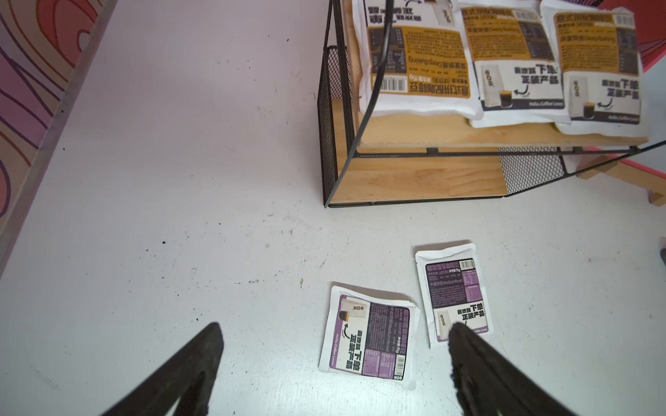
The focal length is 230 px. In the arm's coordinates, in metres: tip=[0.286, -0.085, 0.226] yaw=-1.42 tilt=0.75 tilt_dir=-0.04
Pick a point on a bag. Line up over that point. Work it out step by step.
Bag: at (428, 85)
Spot straight below the gripper: (305, 292)
Gap right in the image: about 0.077 m
Gap up in the image: about 0.150 m
Image right, in the arm's axes = (cos(yaw), sin(yaw)) = (cos(-1.42), sin(-1.42)) = (0.150, -0.989)
Image up, in the arm's axes = (-sin(yaw), cos(yaw)) = (0.989, 0.150)
Move = gap right * image right + gap up * image up = 0.077 * (0.150, -0.989) + 0.150 * (0.989, 0.150) = (0.160, -0.054) m
Goal = tip + move = (0.286, -0.085) + (0.160, -0.054) = (0.446, -0.139) m
Distance to move = sqrt(0.160^2 + (-0.054)^2) = 0.169 m
Lined up before moving (within 0.02 m)? 0.169 >= 0.02, so no
